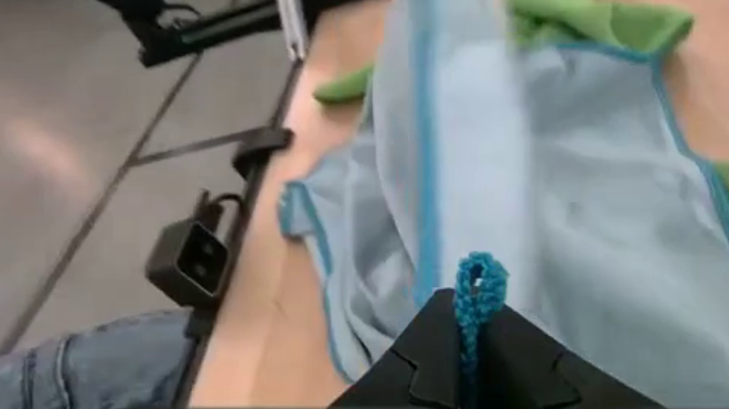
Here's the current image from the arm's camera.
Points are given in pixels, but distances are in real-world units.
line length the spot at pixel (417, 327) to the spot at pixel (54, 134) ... 3.49 m.
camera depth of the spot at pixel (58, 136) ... 3.00 m.
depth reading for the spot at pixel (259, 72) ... 2.55 m.
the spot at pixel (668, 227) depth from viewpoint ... 0.25 m.
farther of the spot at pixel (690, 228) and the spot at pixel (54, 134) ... The spot at pixel (54, 134).
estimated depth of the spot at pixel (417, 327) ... 0.08 m.
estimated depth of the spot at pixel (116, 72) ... 3.36 m.
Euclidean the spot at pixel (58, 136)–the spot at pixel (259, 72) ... 1.33 m.
